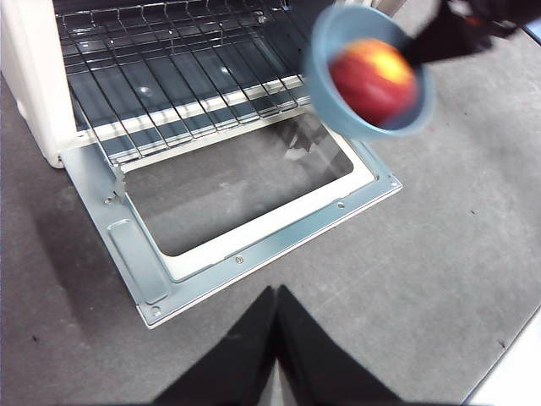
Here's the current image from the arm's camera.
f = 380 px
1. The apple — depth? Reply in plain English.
Around 327 millimeters.
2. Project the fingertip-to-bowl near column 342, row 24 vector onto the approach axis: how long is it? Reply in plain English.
270 millimeters forward.
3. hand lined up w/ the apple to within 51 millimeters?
no
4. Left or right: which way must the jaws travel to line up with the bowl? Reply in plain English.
Confirmed: right.
